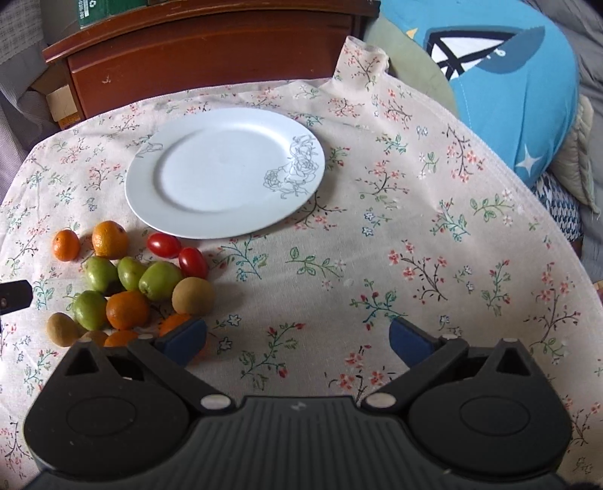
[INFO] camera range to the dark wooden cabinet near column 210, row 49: 30.1 cm
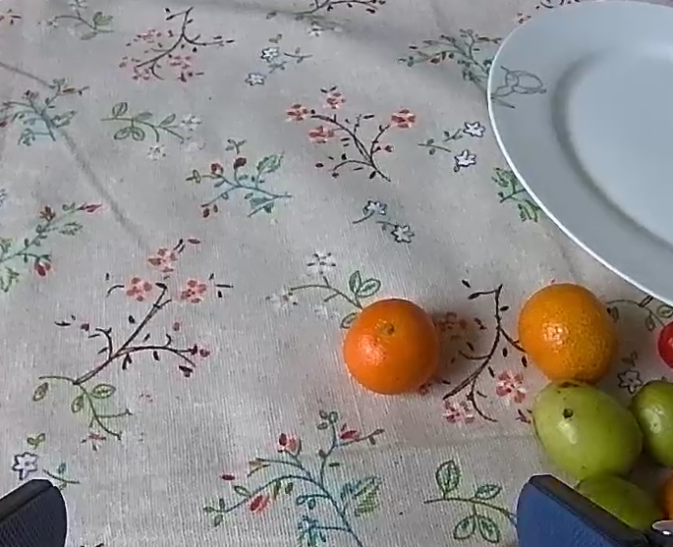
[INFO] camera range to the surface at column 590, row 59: 32.7 cm
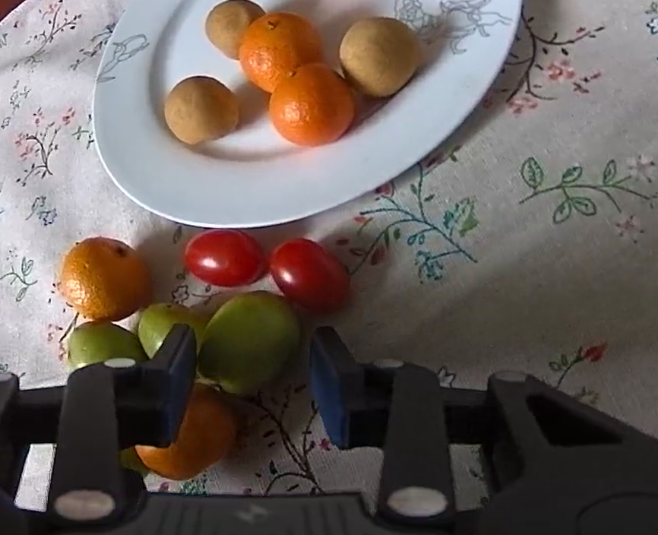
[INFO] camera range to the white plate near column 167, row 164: 21.8 cm
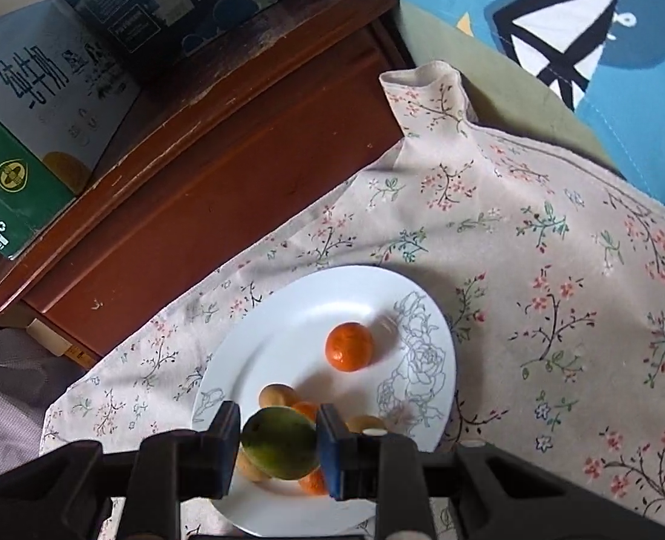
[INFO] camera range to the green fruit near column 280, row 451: 13.5 cm
